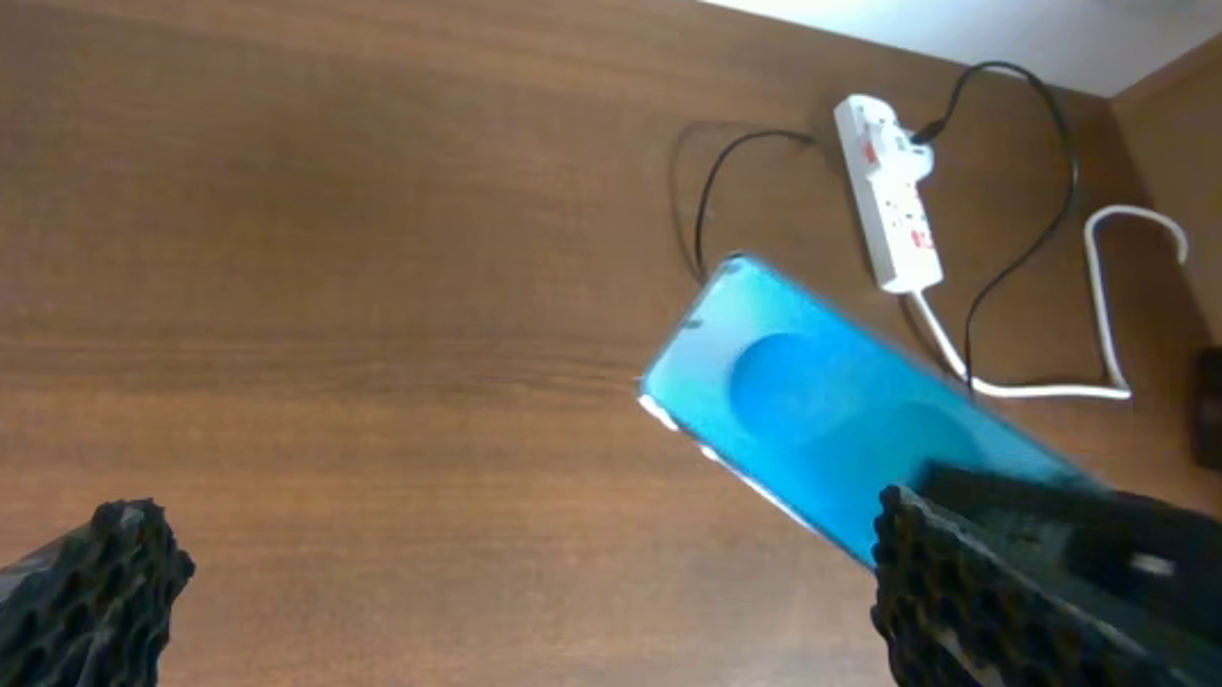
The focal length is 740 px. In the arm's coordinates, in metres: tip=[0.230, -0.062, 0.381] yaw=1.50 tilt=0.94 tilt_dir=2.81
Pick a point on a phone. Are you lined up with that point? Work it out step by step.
Phone: pixel (802, 402)
Where the gripper would land if it went straight down: (301, 602)
Offset right in the image ~ 0.152 m
Offset up in the image ~ 0.065 m
Image right, in the arm's axes = (cos(yaw), sin(yaw)) = (cos(1.50), sin(1.50)) = (0.071, 0.997)
Image up, in the arm's axes = (-sin(yaw), cos(yaw)) = (-0.997, 0.071)
Move = offset right * image right + offset up * image up = 0.152 * (0.071, 0.997) + 0.065 * (-0.997, 0.071) = (-0.054, 0.156) m
Target = tip + move = (0.230, -0.062) + (-0.054, 0.156) = (0.176, 0.094) m
Length of the move = sqrt((-0.054)**2 + 0.156**2) = 0.165 m
Lined up (within 0.02 m)? 0.165 >= 0.02, so no
